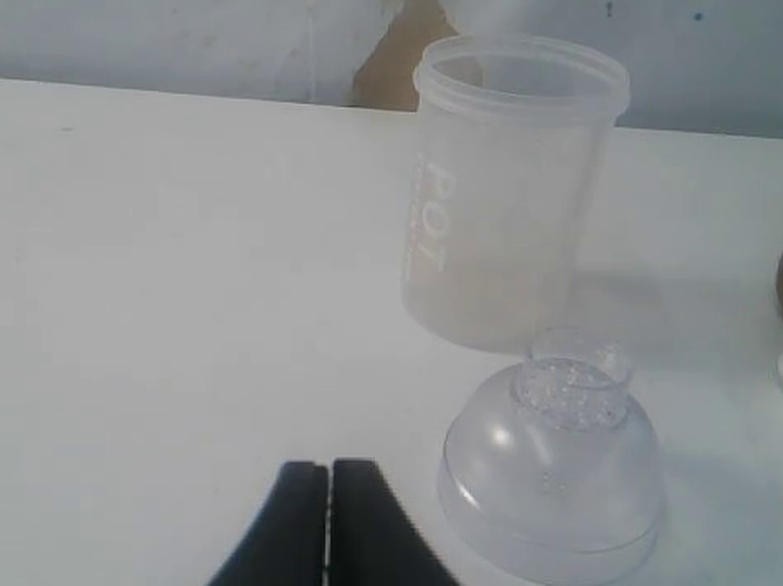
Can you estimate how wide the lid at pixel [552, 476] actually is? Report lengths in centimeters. 8.4 cm
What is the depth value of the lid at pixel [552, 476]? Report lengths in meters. 0.299 m
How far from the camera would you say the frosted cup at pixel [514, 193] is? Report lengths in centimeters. 37.4 cm
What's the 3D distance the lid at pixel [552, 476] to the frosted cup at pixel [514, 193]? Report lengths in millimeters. 135 mm
